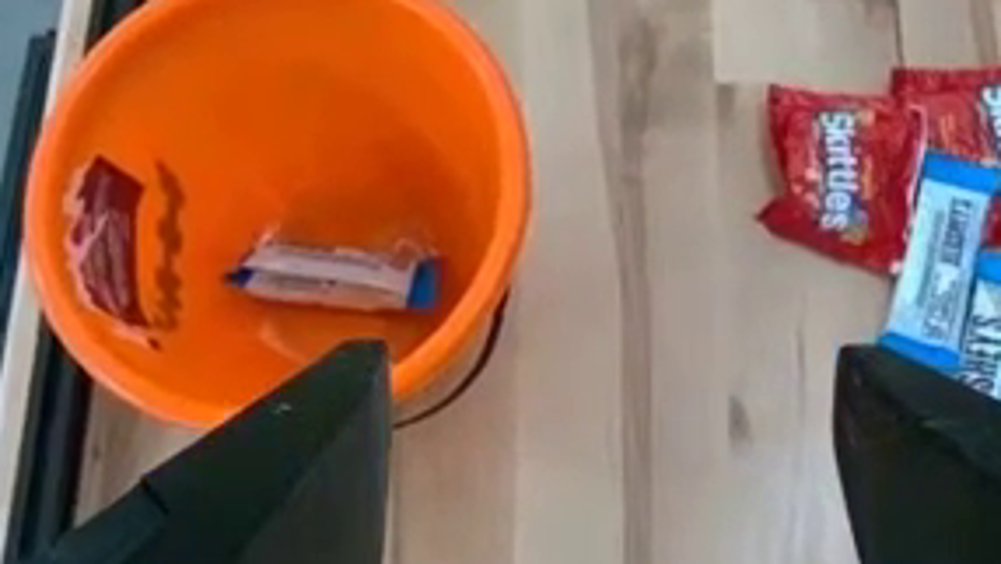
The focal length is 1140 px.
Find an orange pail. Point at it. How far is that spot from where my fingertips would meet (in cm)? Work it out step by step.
Where the fingertips would meet: pixel (619, 392), depth ≈ 11.0 cm
Orange pail: pixel (281, 183), depth ≈ 49.1 cm
Forward = object depth − fingertip depth = 49.1 − 11.0 = 38.1 cm
Right of the fingertips ≈ -11.0 cm
Down from the fingertips ≈ -2.3 cm
Straight-line distance = √(forward² + right² + down²) = √(38.1² + (-11.0)² + (-2.3)²) = 39.7 cm
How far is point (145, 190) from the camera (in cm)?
43.7
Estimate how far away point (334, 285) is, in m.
0.476
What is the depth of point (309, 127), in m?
0.474
